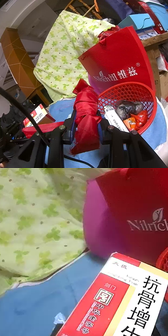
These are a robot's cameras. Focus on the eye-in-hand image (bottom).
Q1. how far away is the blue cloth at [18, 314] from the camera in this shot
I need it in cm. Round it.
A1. 70 centimetres

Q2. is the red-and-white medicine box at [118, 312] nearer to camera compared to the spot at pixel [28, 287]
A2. Yes

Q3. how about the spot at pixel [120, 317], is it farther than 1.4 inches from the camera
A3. Yes

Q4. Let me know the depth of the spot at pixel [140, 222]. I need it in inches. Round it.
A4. 16 inches

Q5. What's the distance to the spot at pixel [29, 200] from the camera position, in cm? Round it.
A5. 106 centimetres

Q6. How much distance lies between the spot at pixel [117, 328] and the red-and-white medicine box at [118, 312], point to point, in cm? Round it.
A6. 1 centimetre

